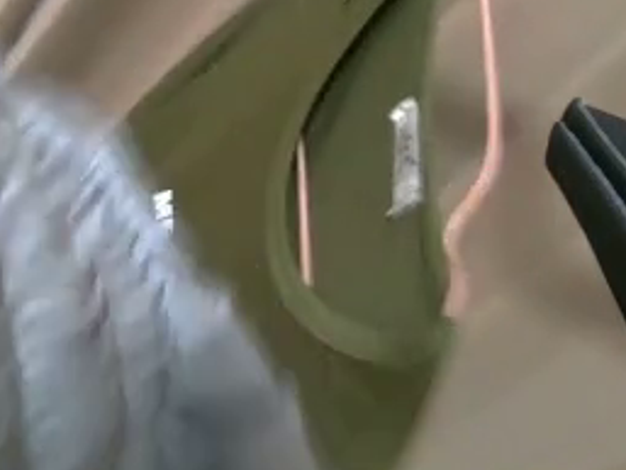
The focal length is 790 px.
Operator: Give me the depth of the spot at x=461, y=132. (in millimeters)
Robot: Approximately 663 mm.
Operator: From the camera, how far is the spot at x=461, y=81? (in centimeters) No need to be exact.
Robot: Close to 64 cm.
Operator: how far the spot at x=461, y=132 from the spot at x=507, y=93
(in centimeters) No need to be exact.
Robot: About 5 cm.
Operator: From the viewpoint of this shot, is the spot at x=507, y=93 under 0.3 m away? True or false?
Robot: false
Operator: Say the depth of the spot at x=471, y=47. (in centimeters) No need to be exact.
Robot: I'd say 62 cm.
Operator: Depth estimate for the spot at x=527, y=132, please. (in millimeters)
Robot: It's roughly 648 mm from the lens.
